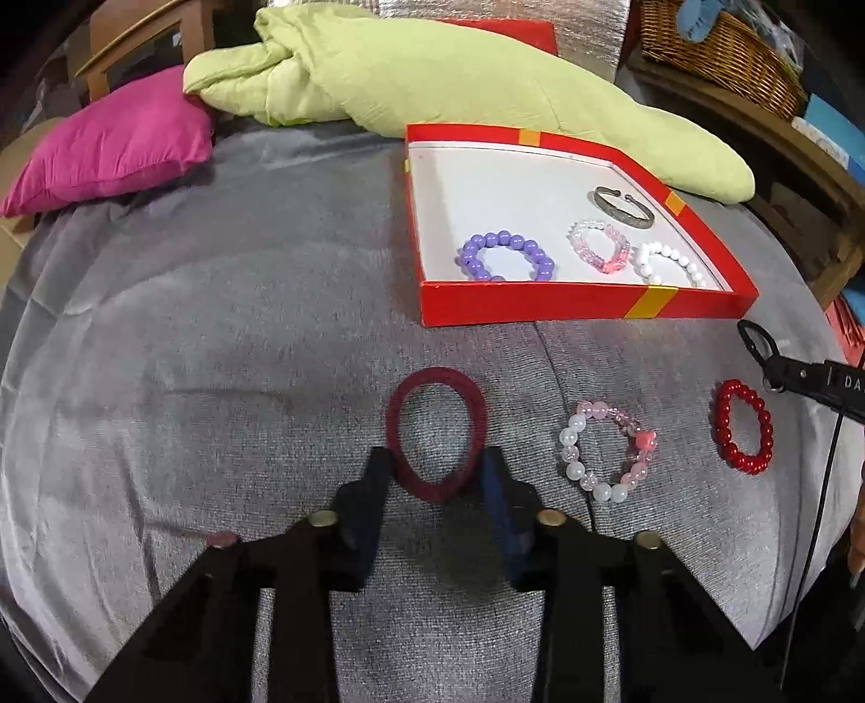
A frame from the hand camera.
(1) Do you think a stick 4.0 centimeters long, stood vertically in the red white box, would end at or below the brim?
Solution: no
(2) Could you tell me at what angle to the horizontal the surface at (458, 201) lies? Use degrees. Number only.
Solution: 2
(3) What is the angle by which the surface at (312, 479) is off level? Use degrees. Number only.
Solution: 0
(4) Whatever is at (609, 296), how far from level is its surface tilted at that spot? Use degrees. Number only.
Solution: 87
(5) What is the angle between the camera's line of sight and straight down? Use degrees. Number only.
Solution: 37
